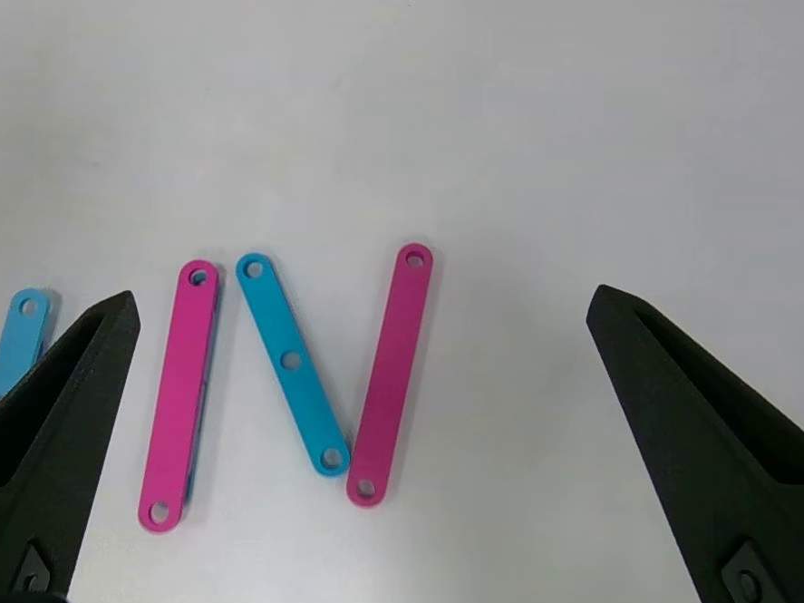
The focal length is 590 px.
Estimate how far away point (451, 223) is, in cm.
29.9
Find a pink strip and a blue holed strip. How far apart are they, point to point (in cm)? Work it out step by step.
Pink strip: pixel (368, 479), depth: about 26.4 cm
Blue holed strip: pixel (319, 429), depth: about 27.3 cm
Gap across the image: about 3.0 cm
Depth gap = 27.3 - 26.4 = 0.9 cm
Straight-line distance = sqrt(gap across the image^2 + depth gap^2) = sqrt(3.0^2 + 0.9^2) = 3.1 cm
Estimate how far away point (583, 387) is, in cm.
27.3
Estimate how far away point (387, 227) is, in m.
0.302
